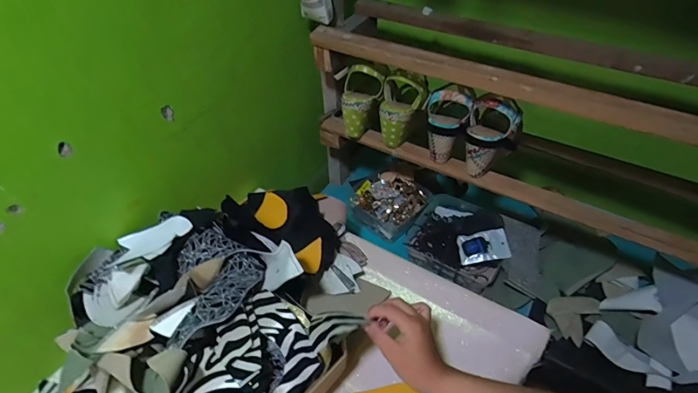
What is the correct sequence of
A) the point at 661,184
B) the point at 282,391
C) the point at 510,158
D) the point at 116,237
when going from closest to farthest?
the point at 282,391 → the point at 116,237 → the point at 661,184 → the point at 510,158

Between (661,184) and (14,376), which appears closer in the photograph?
(14,376)

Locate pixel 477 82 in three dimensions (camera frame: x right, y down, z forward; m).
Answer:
(0.194, -0.172, 0.599)

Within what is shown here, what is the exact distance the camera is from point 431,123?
70.1 centimetres

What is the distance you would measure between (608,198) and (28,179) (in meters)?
1.114

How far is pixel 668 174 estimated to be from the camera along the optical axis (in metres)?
0.719

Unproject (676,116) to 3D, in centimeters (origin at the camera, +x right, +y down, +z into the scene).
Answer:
(41.3, -10.1, 49.9)

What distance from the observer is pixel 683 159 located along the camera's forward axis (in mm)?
668

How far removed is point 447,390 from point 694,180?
0.612 m

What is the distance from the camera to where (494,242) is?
827mm

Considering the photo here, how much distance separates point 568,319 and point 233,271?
629 millimetres

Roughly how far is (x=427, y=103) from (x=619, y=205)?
0.581 metres

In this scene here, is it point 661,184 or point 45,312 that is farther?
point 661,184

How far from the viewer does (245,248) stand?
1.897ft

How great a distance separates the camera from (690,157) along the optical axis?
657 millimetres

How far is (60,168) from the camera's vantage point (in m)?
0.498

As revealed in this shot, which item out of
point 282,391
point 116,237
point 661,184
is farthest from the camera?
point 661,184

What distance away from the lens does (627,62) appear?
598 millimetres

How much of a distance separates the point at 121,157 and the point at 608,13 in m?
0.831

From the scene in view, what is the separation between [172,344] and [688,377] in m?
0.811

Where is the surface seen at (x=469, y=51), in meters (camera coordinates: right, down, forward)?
(0.270, -0.326, 0.891)

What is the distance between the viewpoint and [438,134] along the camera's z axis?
708mm

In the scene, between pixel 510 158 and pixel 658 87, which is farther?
pixel 510 158
